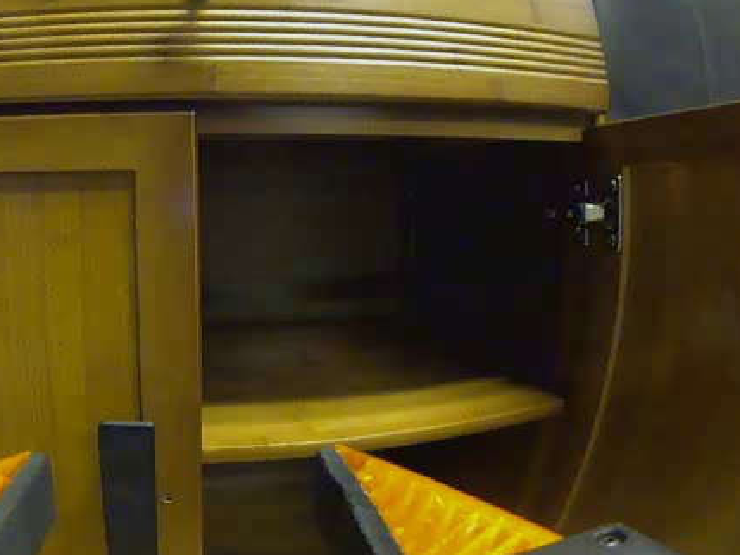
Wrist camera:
Question: camera to the wooden shelf seen at x=371, y=412 distance pls
Report lengths in m.
Answer: Around 0.388 m

Question: Where in the image do you see the wooden shoe cabinet, and how far from the camera (in m)?
Answer: x=185, y=35, 0.259 m

